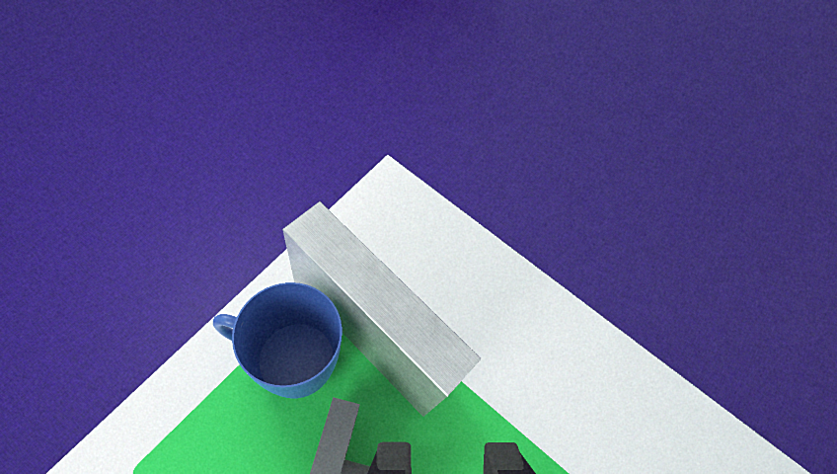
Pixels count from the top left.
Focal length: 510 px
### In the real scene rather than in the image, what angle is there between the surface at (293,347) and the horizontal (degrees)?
0°

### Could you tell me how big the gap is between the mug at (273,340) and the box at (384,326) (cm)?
0.7 cm

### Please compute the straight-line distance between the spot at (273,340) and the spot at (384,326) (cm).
16.2 cm

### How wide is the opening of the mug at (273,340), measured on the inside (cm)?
8.5 cm

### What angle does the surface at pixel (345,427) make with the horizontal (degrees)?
0°

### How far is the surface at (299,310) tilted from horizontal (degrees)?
85°

